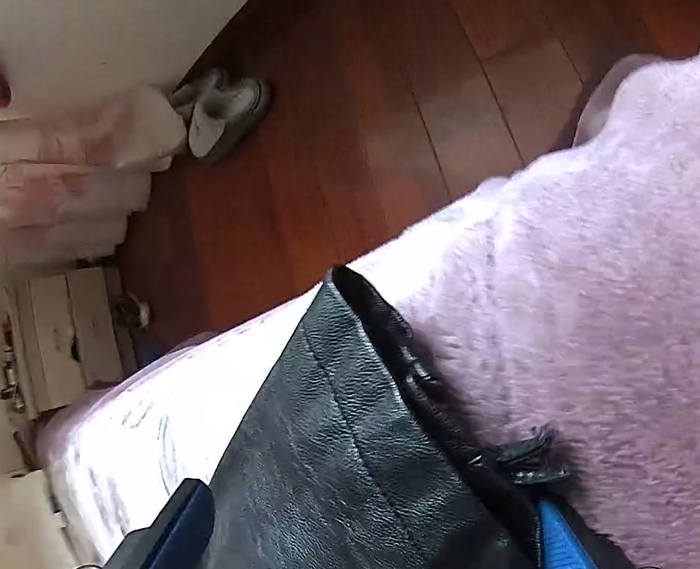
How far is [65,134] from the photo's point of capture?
2.508ft

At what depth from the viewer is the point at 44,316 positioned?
950 millimetres

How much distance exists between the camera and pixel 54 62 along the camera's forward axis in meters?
0.571

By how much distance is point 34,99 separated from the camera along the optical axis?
0.634 metres

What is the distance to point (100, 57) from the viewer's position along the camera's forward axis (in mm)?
608

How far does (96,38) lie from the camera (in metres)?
0.572
